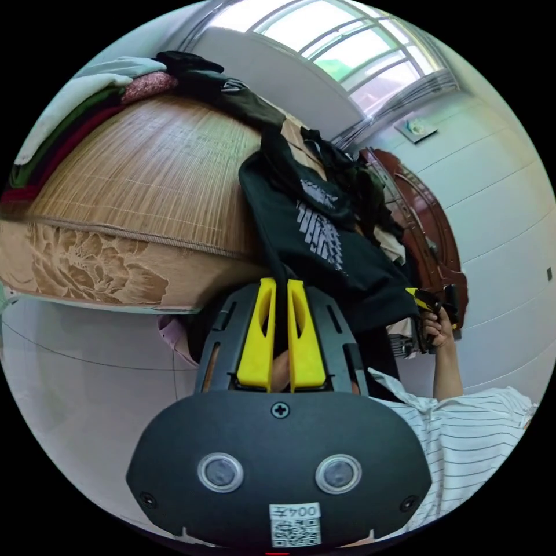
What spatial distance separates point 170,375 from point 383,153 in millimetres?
3187

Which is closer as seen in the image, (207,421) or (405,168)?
(207,421)

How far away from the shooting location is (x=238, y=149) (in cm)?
41.6

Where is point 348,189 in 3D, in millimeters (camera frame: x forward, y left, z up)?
(855, -422, 576)

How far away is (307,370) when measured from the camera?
6.5 centimetres

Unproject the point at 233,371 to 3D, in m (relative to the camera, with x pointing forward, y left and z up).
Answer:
(0.063, 0.020, -0.038)

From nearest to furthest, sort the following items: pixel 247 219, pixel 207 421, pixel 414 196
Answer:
pixel 207 421 < pixel 247 219 < pixel 414 196

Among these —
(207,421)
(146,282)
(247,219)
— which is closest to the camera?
(207,421)

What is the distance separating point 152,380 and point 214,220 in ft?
2.468

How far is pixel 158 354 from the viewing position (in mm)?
585

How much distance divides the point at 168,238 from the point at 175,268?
53 mm

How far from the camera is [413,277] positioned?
3.195ft

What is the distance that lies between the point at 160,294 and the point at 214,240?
0.153 m

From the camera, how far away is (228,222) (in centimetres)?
30.7

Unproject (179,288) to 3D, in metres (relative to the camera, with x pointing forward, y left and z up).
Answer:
(0.280, 0.194, -0.009)

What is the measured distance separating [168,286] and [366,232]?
39.36 inches

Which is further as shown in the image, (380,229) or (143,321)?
(380,229)

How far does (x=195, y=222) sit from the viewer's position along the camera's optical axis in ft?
0.861

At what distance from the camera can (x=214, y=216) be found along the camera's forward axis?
0.291m

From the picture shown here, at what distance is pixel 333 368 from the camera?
0.065m

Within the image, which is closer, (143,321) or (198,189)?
(198,189)

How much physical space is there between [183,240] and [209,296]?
0.144 meters

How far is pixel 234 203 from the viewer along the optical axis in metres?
0.332
